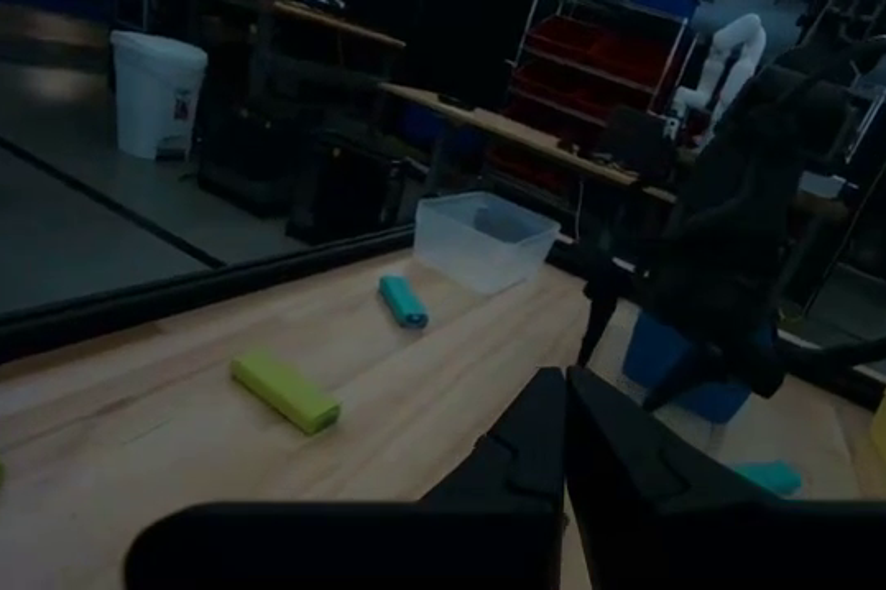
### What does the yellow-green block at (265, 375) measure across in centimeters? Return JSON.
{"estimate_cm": 2.7}

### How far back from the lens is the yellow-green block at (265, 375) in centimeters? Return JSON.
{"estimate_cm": 33.4}

